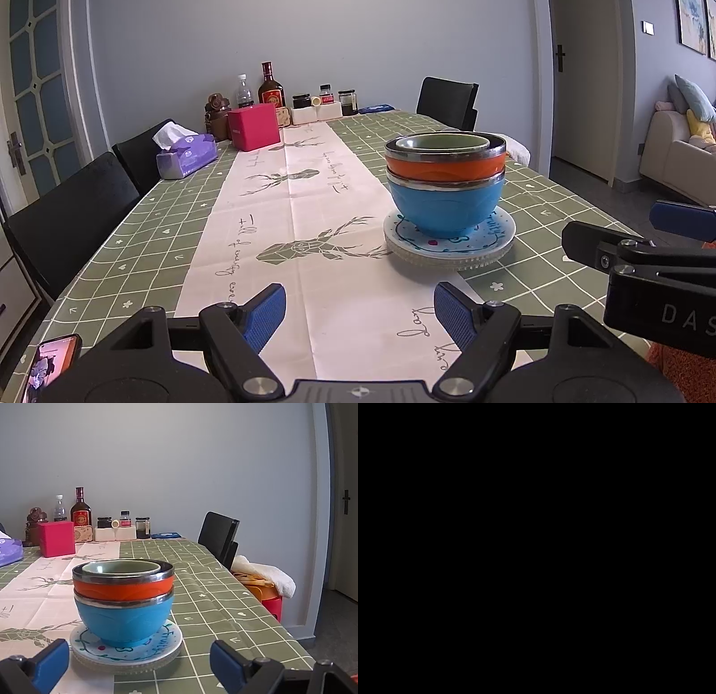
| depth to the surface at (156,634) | 37.6 cm |
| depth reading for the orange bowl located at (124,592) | 30.4 cm |
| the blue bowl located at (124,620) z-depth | 31.1 cm |
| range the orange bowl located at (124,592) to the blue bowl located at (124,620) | 3.5 cm |
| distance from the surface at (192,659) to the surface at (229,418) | 132.9 cm |
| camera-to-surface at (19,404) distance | 116.2 cm |
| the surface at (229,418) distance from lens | 136.8 cm |
